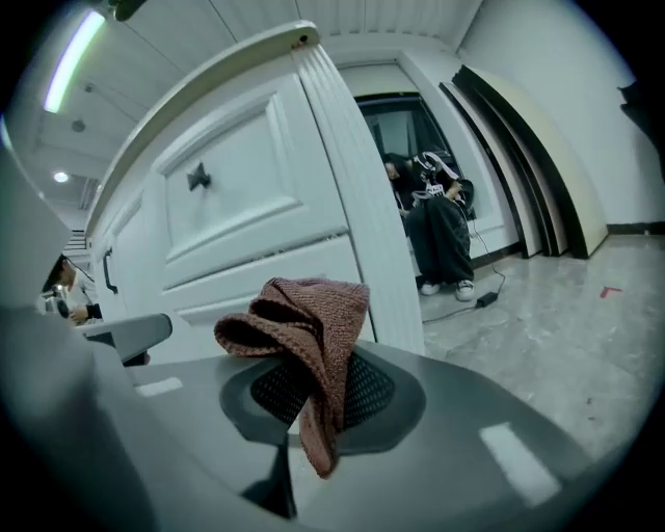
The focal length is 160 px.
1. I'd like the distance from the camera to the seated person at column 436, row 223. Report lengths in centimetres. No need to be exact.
I'd estimate 73 cm.
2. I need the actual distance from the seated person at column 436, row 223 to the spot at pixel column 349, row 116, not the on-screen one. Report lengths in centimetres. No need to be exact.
My estimate is 80 cm.
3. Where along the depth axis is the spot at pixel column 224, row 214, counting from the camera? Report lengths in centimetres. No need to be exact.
16 cm or so.
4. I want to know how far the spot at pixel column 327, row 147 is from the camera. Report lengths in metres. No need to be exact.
I'd say 0.14 m.
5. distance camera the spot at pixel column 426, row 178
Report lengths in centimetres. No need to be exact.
The camera is 89 cm from the spot at pixel column 426, row 178.
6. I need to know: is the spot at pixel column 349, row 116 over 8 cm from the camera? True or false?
true
